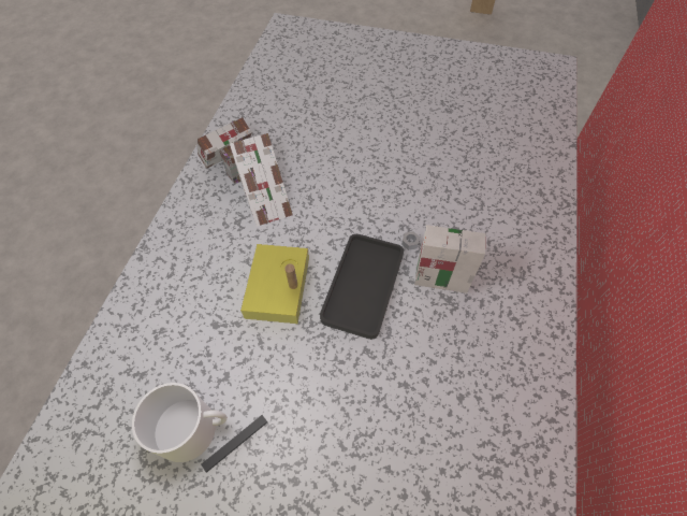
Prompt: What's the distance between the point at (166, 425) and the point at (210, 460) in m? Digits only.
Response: 0.096

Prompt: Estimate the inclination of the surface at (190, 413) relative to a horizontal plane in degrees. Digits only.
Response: 0

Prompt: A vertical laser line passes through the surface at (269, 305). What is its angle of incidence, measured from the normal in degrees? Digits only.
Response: 0

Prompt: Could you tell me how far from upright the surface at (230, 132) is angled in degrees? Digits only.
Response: 59

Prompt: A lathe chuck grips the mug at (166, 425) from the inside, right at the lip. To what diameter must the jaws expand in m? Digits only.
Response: 0.093

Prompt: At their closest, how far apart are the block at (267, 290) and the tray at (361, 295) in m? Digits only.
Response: 0.039

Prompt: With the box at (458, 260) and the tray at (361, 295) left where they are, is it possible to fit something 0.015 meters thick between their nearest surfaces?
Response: yes

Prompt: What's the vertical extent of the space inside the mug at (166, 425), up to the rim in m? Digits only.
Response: 0.084

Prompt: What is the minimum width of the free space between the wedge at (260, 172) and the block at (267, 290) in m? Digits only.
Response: 0.068

